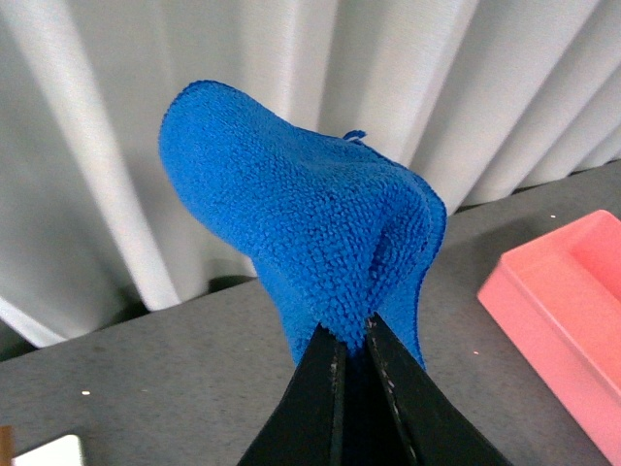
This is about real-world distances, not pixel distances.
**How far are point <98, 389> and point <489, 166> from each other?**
They're about 27.0 in apart.

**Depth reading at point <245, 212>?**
I'd say 4.4 in.

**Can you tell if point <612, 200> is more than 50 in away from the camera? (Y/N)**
N

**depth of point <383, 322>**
The camera is 3.6 in from point <383, 322>.

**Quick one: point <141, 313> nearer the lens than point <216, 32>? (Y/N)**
N

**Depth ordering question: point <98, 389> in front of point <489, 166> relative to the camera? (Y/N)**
Y

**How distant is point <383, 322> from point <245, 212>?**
roughly 1.9 in

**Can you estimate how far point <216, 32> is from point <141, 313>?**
Roughly 16.3 in.

